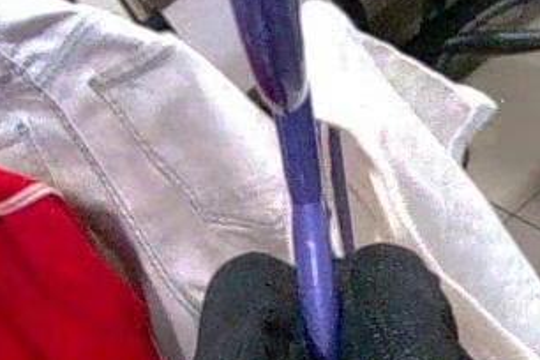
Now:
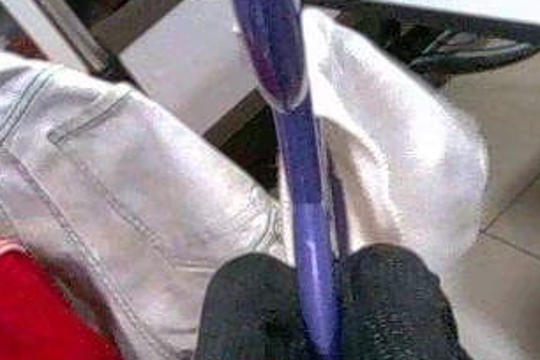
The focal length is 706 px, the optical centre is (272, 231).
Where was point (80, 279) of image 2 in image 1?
[111, 230]
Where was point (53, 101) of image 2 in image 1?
[97, 47]
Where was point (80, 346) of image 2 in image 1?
[109, 297]
